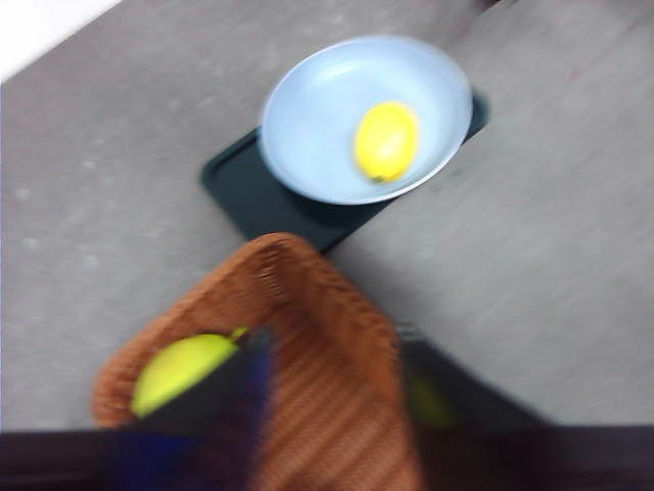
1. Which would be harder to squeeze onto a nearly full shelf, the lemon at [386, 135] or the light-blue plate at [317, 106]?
The light-blue plate.
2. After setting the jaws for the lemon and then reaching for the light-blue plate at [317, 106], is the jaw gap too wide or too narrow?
Too narrow.
